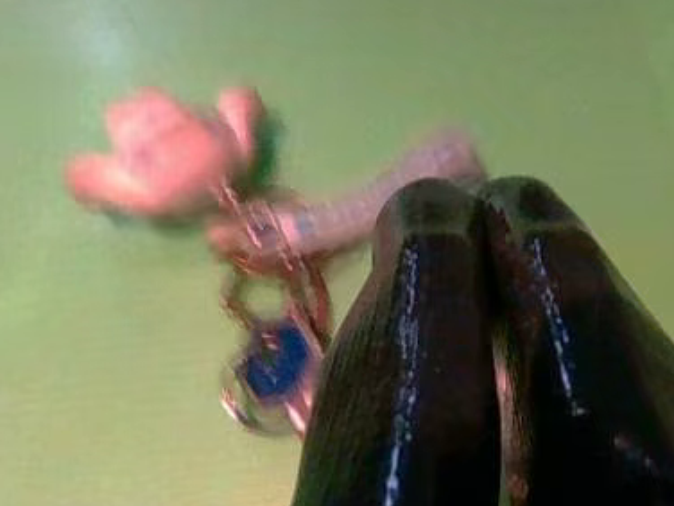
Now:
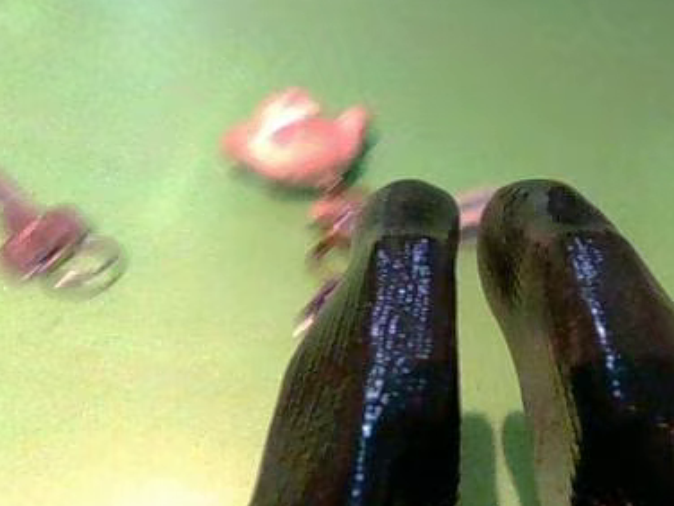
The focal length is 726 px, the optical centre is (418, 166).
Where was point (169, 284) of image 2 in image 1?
[38, 402]
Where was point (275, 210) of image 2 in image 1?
[160, 252]
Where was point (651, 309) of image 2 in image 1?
on the gripper
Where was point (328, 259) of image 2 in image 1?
[248, 291]
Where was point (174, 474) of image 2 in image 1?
out of view
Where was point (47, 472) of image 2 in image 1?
out of view
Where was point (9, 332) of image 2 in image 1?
out of view
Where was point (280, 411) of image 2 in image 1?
on the gripper
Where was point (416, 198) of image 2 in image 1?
on the gripper
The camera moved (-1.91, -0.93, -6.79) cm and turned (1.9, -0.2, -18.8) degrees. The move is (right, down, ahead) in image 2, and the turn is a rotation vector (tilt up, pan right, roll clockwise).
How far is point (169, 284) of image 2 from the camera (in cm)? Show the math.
Match in image 1: (38, 402)
Lens distortion: small
With the camera's turn undone = (38, 402) rotated by (-1.9, 0.2, 18.8) degrees = (-22, 292)
Shift in x = -22 - 169 = -191 px
Pixels from centre = -22 - 418 = -440 px
Depth = (focal length * move right - pixels from centre * move ahead) / shift = (726 * (-1.91) - (-440) * (-6.79)) / (-191) = (-1386.66 - 2987.6) / (-191) = -4374.26 / (-191) = 22.9 cm
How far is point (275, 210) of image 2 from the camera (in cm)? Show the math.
Match in image 1: (160, 252)
Lens distortion: small
With the camera's turn undone = (160, 252) rotated by (-1.9, 0.2, 18.8) degrees = (144, 188)
Shift in x = 144 - 275 = -131 px
Pixels from centre = 144 - 418 = -274 px
Depth = (focal length * move right - pixels from centre * move ahead) / shift = (726 * (-1.91) - (-274) * (-6.79)) / (-131) = (-1386.66 - 1860.46) / (-131) = -3247.12 / (-131) = 24.8 cm
